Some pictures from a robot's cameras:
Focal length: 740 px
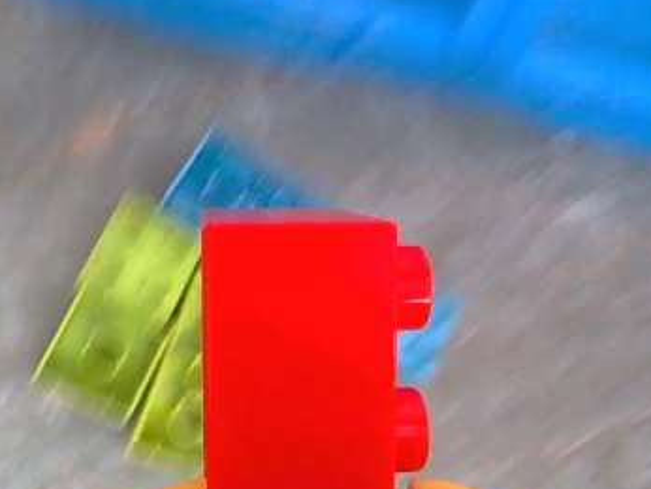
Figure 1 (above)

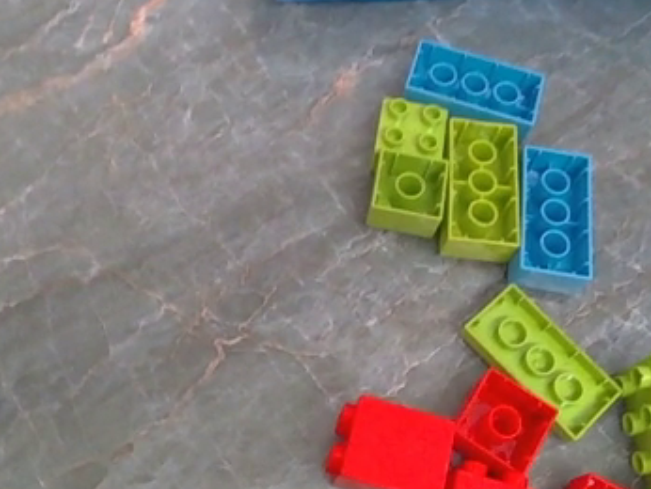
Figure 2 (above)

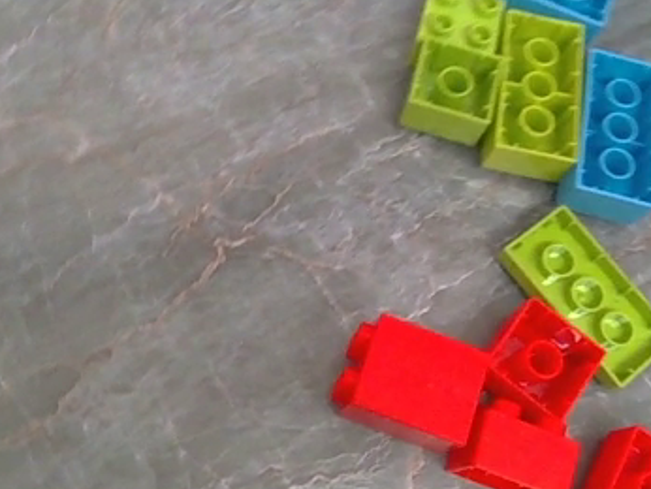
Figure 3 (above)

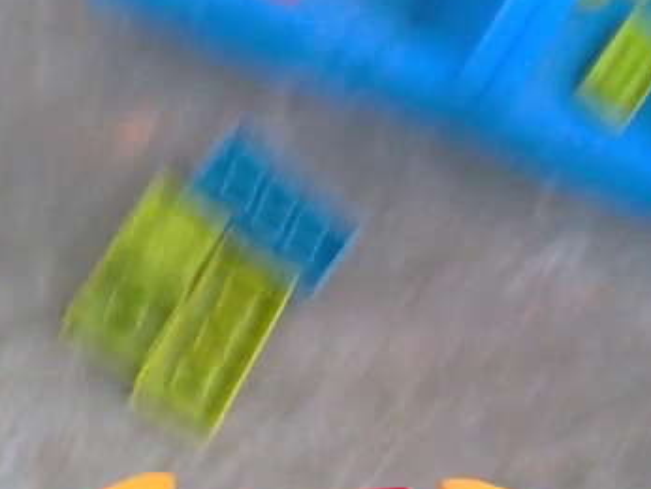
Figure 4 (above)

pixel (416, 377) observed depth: 0.31 m
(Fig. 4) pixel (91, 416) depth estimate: 0.26 m
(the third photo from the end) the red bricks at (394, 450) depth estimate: 0.27 m
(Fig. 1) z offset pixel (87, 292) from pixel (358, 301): 0.16 m
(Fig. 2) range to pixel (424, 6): 0.41 m
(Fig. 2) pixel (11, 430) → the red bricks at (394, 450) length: 0.15 m
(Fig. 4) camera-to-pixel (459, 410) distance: 0.32 m
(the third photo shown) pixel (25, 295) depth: 0.26 m
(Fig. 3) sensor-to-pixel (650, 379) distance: 0.28 m
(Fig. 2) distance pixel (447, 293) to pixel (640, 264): 0.10 m
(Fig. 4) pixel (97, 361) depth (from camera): 0.27 m
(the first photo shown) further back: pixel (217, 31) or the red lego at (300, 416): Pixel (217, 31)
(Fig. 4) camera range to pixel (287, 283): 0.28 m
